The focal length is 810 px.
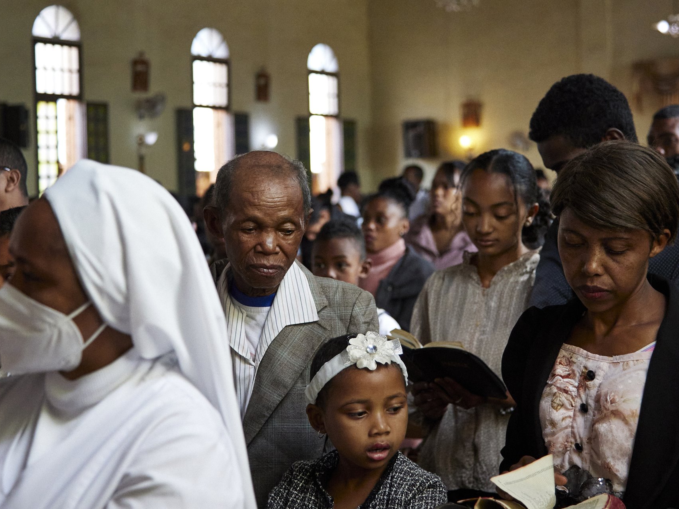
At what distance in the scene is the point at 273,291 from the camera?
2504 millimetres

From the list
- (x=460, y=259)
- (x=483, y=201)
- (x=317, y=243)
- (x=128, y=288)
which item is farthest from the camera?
(x=460, y=259)

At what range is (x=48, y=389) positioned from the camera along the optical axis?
5.31 ft

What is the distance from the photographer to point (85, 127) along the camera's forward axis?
1469cm

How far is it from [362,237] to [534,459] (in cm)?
250

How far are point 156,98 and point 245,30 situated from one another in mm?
2895

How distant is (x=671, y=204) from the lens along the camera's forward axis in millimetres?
2134

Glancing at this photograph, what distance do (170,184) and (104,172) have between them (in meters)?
14.7

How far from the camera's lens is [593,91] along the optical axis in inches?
119

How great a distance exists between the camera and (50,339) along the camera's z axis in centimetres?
153

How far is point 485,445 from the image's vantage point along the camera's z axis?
3013 mm

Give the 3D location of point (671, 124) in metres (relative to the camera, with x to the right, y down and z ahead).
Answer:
(2.25, -0.88, 5.47)

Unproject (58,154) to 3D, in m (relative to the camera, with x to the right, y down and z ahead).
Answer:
(-5.11, -1.82, 14.68)

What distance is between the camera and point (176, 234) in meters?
1.61

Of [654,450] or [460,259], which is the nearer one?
[654,450]

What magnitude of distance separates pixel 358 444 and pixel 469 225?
132 cm

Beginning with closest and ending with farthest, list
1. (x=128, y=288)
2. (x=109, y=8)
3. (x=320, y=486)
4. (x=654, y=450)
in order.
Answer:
(x=128, y=288)
(x=654, y=450)
(x=320, y=486)
(x=109, y=8)

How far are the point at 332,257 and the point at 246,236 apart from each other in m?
1.98

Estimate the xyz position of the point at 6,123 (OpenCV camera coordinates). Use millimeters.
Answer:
(-5581, -2188, 13498)

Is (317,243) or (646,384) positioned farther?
(317,243)

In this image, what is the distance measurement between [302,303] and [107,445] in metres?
1.04

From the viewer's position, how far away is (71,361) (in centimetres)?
154
